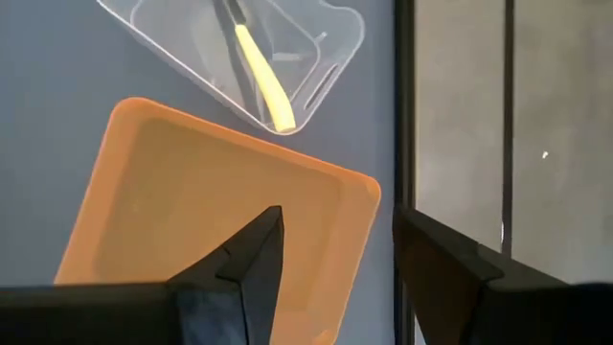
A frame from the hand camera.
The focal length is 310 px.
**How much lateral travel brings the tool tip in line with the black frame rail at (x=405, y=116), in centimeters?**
Right: 11.4 centimeters

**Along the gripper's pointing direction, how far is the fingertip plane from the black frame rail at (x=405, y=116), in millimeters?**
294 millimeters

